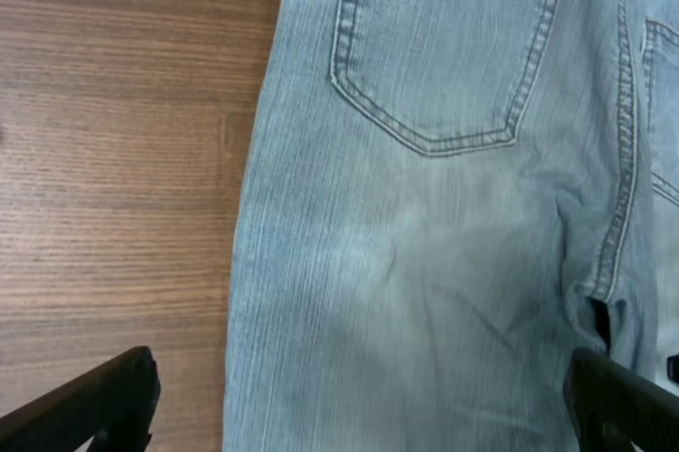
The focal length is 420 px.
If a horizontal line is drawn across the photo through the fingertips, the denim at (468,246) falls above it.
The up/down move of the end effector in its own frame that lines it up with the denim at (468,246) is 2.1 inches down.
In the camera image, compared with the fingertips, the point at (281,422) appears lower.
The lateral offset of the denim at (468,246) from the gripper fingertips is 2.4 inches to the right.
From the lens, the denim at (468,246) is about 9.9 inches away.
